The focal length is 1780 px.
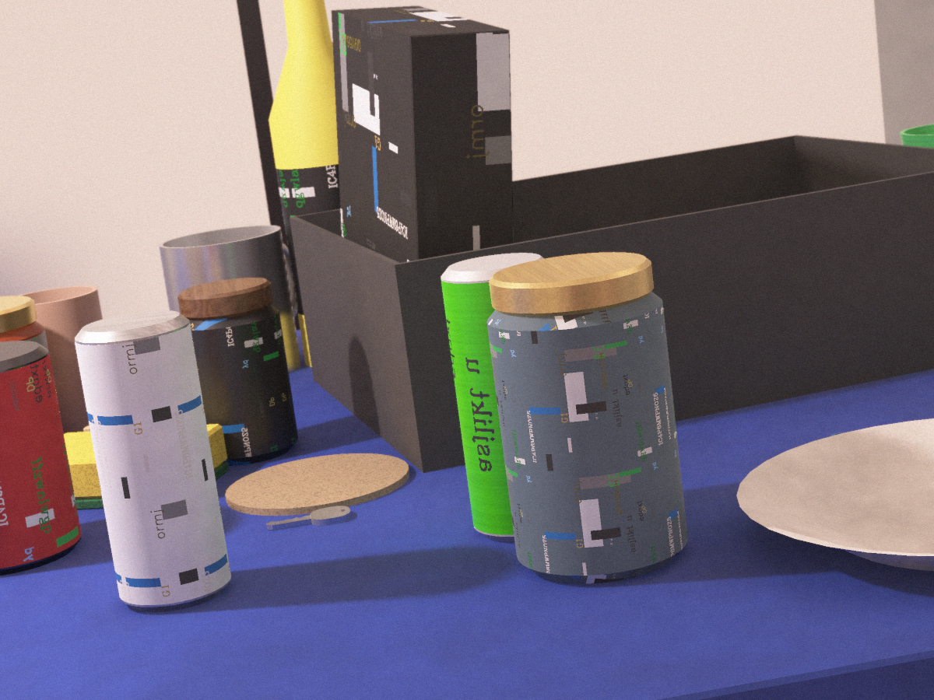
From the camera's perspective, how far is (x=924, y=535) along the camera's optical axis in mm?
782

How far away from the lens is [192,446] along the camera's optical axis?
0.82 meters

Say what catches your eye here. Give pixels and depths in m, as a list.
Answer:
- coaster (317,484): 0.993 m
- box (423,131): 1.035 m

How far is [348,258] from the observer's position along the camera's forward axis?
1.09m

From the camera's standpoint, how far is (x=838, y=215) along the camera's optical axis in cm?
105.2

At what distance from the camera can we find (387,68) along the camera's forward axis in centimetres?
107.4

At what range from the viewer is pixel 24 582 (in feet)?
2.94

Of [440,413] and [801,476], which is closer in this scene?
[801,476]

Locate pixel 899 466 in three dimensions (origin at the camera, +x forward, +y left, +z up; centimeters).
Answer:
(87.0, -21.2, -5.7)

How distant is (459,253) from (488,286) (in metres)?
0.16

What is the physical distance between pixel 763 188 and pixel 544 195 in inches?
7.00

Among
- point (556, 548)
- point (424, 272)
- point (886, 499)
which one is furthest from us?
point (424, 272)

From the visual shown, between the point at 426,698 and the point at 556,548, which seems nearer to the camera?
the point at 426,698

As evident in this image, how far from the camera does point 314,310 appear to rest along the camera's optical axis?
1232 mm

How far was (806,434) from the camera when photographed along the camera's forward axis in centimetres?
98.0

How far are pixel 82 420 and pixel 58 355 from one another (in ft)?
0.16

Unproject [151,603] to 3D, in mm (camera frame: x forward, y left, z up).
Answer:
(821, 146, -117)

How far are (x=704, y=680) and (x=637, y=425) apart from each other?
140 mm
